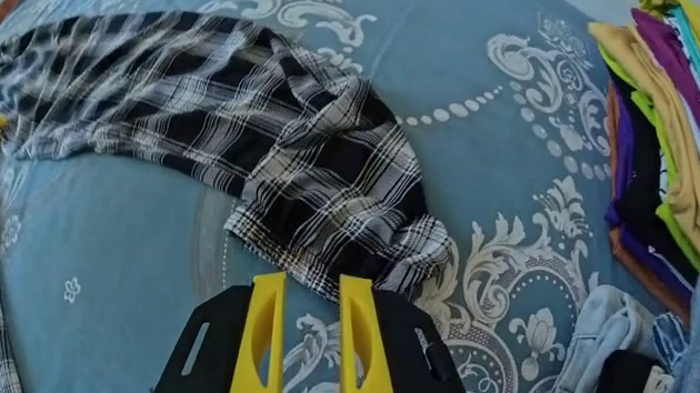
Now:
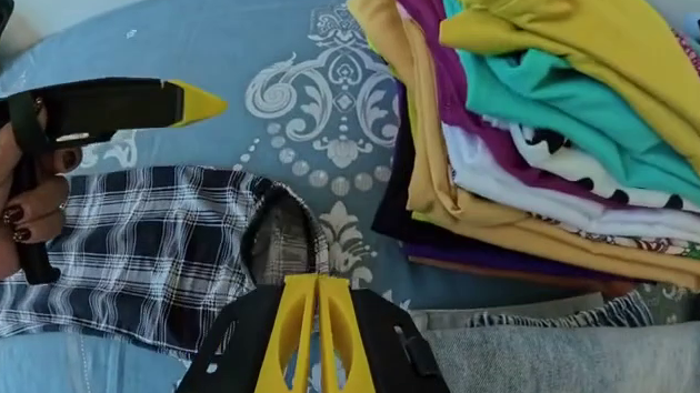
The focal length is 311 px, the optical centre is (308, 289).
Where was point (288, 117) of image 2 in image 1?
[527, 84]
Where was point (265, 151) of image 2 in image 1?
[507, 100]
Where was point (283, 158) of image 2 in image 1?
[524, 115]
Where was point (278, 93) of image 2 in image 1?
[517, 61]
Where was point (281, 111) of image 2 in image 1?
[522, 76]
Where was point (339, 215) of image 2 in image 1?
[569, 188]
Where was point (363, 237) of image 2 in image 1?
[585, 215]
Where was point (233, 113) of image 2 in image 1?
[476, 54]
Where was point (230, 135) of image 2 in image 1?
[474, 70]
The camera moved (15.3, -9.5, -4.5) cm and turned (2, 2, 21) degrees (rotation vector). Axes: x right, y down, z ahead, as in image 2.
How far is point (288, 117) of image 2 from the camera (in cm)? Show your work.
Same point in image 1: (527, 84)
Lens distortion: too large to triangulate
Depth: about 29.8 cm
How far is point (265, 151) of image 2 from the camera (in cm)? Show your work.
Same point in image 1: (507, 100)
Lens distortion: too large to triangulate
Depth: about 29.3 cm
